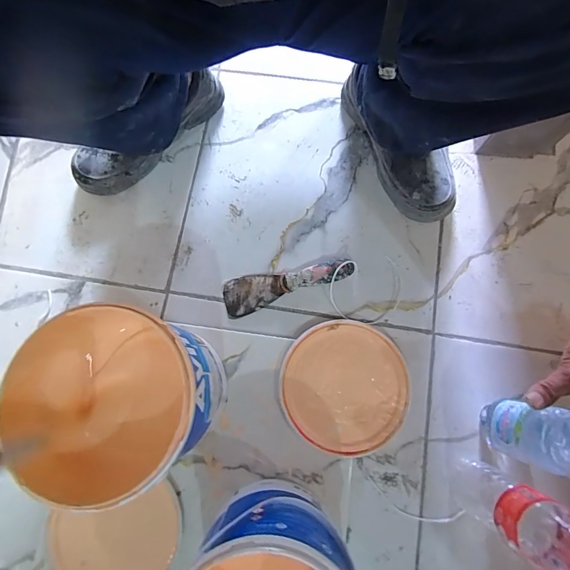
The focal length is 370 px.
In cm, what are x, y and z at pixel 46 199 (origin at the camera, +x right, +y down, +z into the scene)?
(-39.5, -14.1, 61.0)

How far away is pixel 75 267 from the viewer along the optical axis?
577 millimetres

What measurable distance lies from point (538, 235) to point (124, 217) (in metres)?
0.650

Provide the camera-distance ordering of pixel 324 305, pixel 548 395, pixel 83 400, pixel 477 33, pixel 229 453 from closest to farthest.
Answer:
pixel 477 33 < pixel 548 395 < pixel 83 400 < pixel 229 453 < pixel 324 305

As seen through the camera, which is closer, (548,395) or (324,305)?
(548,395)

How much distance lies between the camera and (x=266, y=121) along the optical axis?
623mm

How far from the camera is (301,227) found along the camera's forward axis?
1.897ft

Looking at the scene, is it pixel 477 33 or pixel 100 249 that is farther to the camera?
pixel 100 249

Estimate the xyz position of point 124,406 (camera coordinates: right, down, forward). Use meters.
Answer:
(-0.179, 0.135, 0.409)

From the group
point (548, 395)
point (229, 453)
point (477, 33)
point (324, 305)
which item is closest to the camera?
point (477, 33)

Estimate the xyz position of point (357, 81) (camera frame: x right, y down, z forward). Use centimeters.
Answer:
(10.5, -29.5, 53.2)

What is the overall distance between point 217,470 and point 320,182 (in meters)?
0.453

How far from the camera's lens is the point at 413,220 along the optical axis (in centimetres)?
57.9

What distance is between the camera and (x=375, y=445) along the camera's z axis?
49.4 centimetres

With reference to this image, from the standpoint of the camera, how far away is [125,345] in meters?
0.443

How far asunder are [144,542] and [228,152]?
57.7 cm

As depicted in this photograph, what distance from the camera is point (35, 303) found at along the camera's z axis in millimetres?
568

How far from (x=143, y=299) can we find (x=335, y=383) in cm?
31.3

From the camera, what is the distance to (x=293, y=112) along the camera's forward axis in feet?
2.043

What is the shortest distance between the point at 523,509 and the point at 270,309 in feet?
1.190

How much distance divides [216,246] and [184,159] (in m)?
0.167

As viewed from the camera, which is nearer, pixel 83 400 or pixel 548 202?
pixel 83 400

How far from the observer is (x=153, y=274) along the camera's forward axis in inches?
22.36
